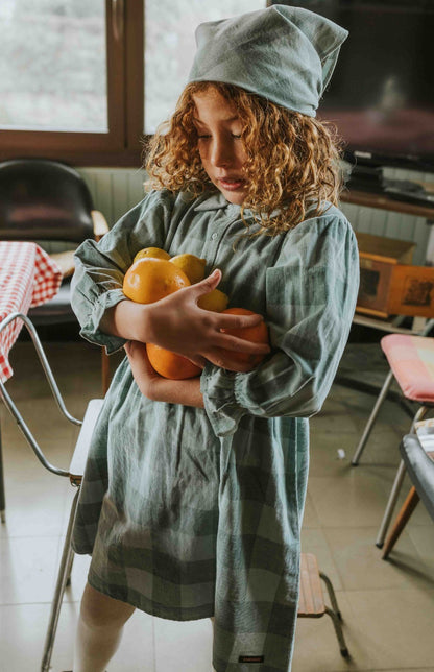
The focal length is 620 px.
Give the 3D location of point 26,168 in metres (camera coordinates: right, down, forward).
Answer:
(-0.84, -0.73, 2.72)

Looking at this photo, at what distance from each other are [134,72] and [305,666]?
2.48 meters

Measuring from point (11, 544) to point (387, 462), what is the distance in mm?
1335

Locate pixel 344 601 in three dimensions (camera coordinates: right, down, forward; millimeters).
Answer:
(351, 728, 1700)

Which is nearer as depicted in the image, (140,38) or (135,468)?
(135,468)

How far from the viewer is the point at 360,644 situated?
158cm

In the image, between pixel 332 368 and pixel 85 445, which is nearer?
pixel 332 368

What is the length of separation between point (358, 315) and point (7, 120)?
1.82m

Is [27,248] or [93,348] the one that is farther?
[93,348]

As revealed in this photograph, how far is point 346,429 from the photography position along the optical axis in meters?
2.49

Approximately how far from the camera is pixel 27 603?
164 centimetres

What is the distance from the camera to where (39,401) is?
8.34 ft

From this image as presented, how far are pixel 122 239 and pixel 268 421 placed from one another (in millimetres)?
354

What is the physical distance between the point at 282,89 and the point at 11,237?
86.3 inches

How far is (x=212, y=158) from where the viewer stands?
0.81 metres

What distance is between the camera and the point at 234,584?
0.96 m

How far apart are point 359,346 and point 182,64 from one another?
164 cm

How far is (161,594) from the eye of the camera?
1020mm

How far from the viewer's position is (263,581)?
0.98m

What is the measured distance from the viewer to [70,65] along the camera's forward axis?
2.83m

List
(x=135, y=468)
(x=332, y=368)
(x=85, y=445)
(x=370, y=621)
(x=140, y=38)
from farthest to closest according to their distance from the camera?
1. (x=140, y=38)
2. (x=370, y=621)
3. (x=85, y=445)
4. (x=135, y=468)
5. (x=332, y=368)

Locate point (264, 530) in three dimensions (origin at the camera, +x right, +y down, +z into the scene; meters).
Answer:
(0.07, 0.30, 0.95)

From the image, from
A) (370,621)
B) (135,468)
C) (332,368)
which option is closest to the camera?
(332,368)
